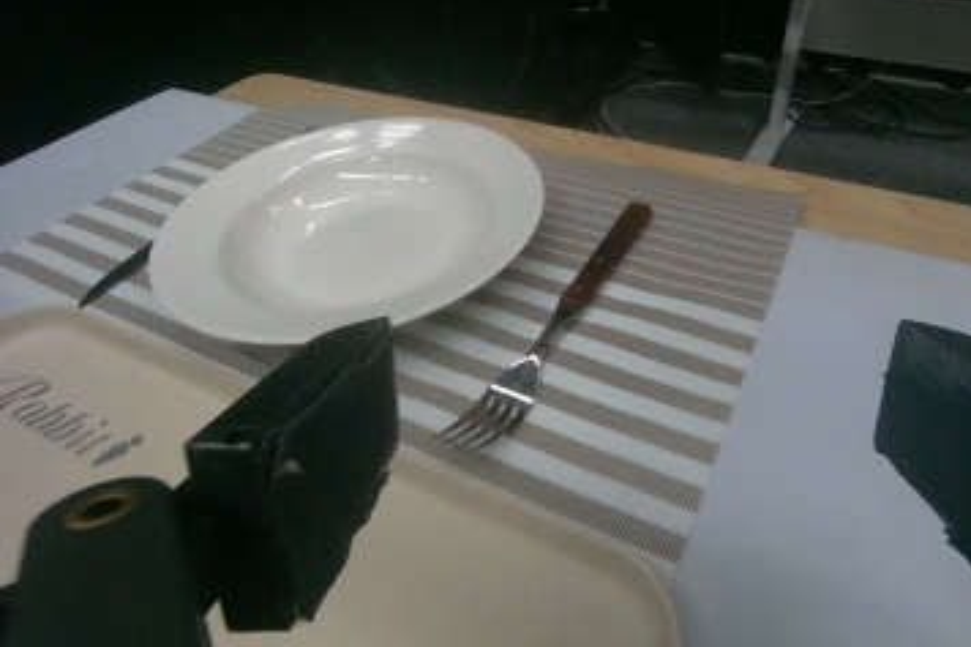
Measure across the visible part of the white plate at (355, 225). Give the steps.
Actual size ≈ 20.7 cm
Opposite edges: (151, 267), (542, 191)
Size in the image = √((542 - 151)² + (267 - 191)²) = 398 px
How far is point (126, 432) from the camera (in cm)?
26.7
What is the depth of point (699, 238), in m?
0.358
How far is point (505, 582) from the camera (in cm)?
21.4
